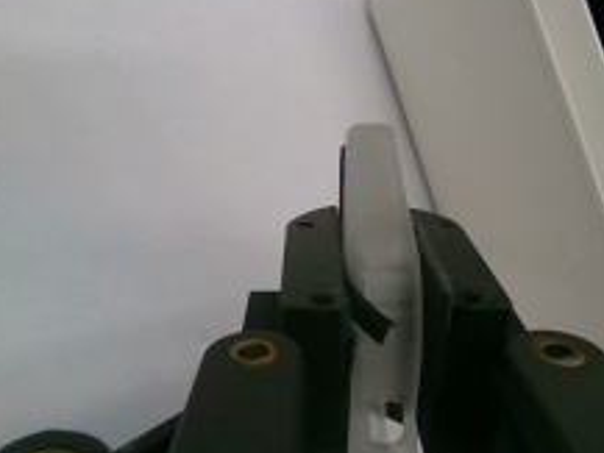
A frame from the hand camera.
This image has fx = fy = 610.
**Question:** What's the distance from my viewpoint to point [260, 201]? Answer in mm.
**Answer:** 267 millimetres from the camera.

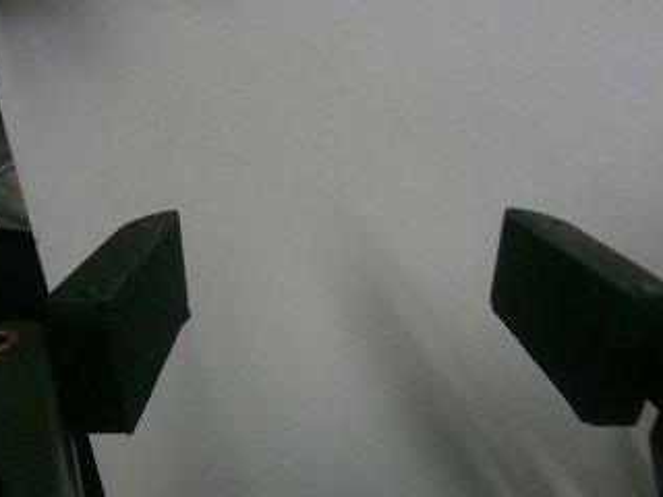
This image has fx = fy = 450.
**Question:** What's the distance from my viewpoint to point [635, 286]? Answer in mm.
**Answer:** 73 millimetres from the camera.

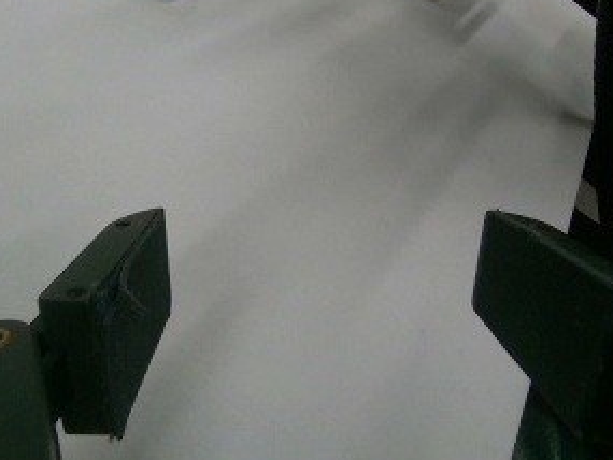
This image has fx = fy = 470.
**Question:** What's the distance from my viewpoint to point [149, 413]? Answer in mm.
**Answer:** 135 millimetres from the camera.

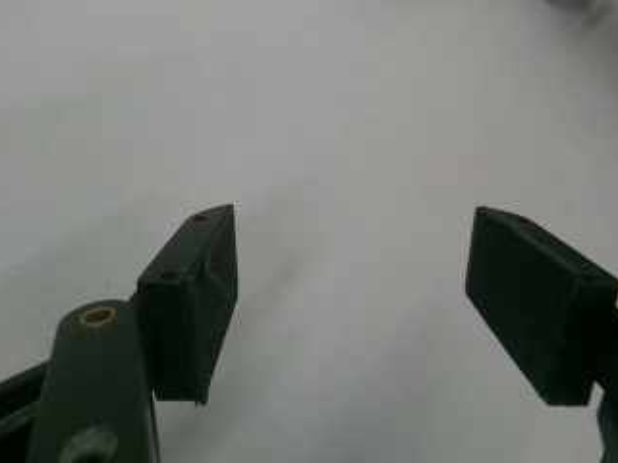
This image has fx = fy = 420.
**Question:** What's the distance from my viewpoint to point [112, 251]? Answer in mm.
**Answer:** 146 millimetres from the camera.

